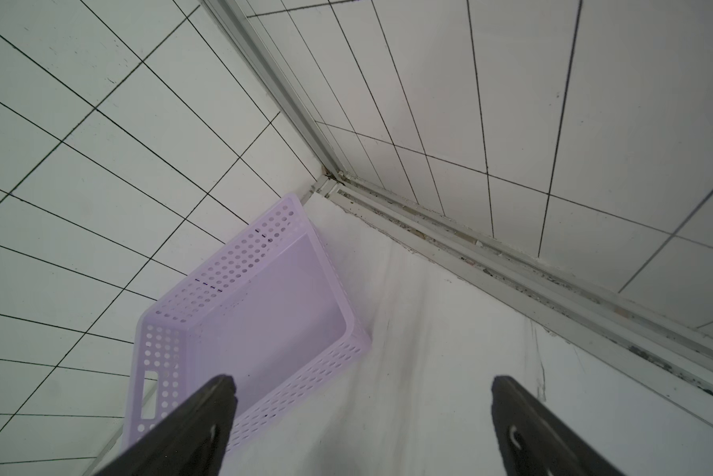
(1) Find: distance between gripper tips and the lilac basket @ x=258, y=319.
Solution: The gap from the gripper tips to the lilac basket is around 404 mm.
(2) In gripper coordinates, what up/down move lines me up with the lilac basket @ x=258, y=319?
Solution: In the gripper's own frame, the vertical correction needed to align with the lilac basket @ x=258, y=319 is 228 mm down.
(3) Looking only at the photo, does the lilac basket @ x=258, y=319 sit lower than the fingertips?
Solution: No.
